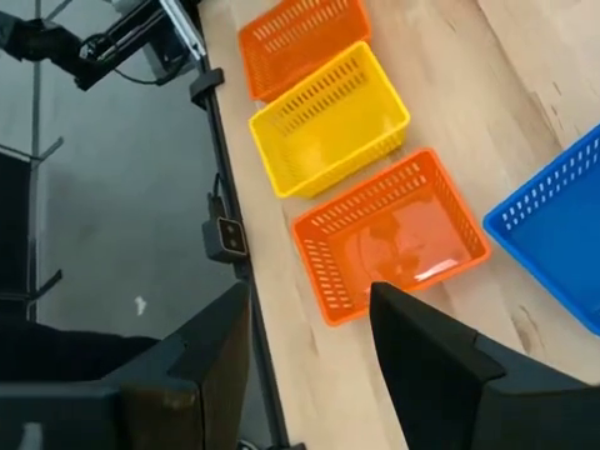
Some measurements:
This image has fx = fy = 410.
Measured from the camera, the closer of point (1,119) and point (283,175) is point (283,175).
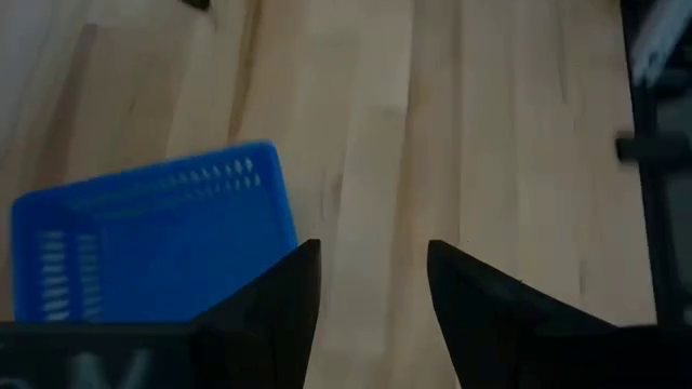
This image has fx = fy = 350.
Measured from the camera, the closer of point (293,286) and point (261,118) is point (293,286).
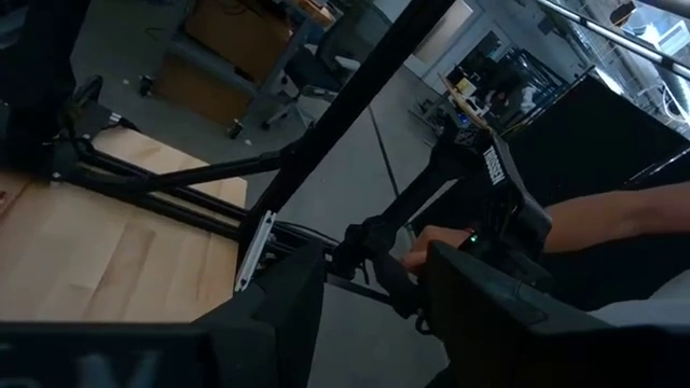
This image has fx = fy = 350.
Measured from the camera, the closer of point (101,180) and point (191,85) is point (101,180).
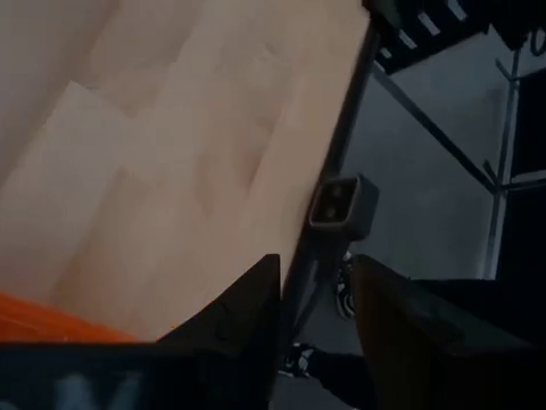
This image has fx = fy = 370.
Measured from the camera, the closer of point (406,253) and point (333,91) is point (333,91).
